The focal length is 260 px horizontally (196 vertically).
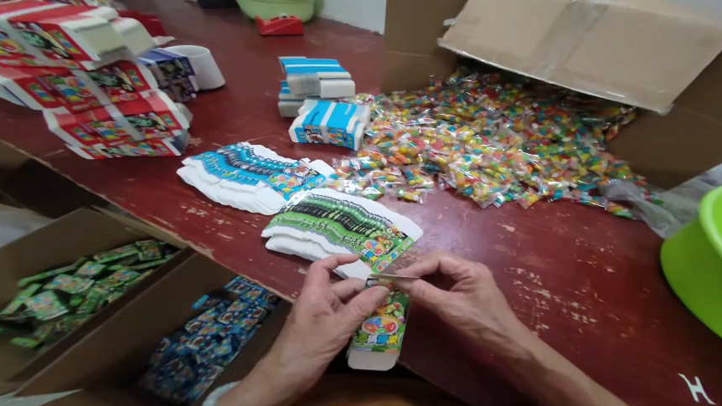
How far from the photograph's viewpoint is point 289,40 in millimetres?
986

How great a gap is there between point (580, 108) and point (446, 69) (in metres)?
0.316

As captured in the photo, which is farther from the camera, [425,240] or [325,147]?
[325,147]

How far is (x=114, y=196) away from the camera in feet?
1.550

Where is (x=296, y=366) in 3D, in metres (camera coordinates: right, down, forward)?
(-0.044, 0.157, 0.213)

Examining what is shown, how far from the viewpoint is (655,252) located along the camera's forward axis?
369mm

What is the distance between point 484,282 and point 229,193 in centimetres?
38.6

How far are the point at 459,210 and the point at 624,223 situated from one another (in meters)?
0.316

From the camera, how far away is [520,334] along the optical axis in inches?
8.05

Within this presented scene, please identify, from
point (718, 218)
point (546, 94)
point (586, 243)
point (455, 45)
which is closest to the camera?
point (718, 218)

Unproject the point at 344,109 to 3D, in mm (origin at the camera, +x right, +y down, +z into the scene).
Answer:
(-31, -257, 546)

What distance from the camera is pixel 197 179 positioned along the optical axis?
45.5cm

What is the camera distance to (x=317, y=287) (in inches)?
9.98

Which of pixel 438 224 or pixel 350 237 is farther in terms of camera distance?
pixel 438 224

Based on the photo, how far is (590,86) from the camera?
1.138 ft

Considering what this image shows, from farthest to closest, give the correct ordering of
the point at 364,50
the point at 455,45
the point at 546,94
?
the point at 364,50 → the point at 546,94 → the point at 455,45

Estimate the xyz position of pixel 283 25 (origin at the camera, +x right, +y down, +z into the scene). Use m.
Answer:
(-0.261, -0.813, 0.924)

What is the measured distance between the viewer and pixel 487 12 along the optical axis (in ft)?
1.302

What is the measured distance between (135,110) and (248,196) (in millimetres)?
213

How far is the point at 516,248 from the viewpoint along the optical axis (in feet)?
1.243

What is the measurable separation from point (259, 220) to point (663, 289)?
61.4cm

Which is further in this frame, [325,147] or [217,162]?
[325,147]

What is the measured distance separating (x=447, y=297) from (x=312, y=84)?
540mm
